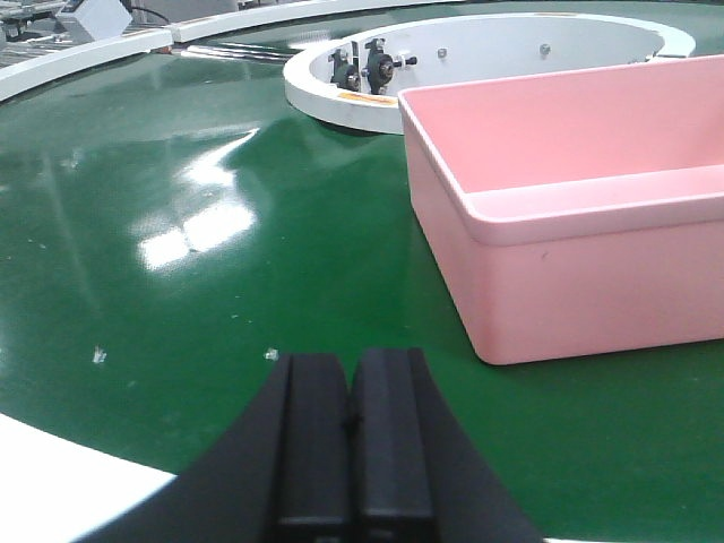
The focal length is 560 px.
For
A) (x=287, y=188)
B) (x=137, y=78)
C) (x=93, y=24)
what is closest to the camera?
(x=287, y=188)

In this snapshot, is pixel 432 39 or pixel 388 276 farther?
pixel 432 39

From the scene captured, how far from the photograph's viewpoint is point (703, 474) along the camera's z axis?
0.249m

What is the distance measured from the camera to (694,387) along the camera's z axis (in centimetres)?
29.2

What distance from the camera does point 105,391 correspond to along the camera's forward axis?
326 millimetres

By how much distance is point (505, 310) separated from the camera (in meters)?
0.291

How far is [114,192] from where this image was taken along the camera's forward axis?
1.895ft

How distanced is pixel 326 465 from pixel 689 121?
51.5 cm

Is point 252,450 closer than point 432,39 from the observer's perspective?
Yes

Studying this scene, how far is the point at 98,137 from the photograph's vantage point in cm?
74.4

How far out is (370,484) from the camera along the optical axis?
0.079m

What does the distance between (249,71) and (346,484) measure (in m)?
1.003

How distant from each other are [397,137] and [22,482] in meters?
0.493

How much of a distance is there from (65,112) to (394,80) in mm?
584

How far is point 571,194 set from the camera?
0.482 meters

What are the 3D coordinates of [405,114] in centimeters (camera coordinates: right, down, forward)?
(4.3, -10.1, 42.9)

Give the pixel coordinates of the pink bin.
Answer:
(577, 216)

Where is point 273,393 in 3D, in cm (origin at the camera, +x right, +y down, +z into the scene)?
(-1.4, 2.7, 10.2)
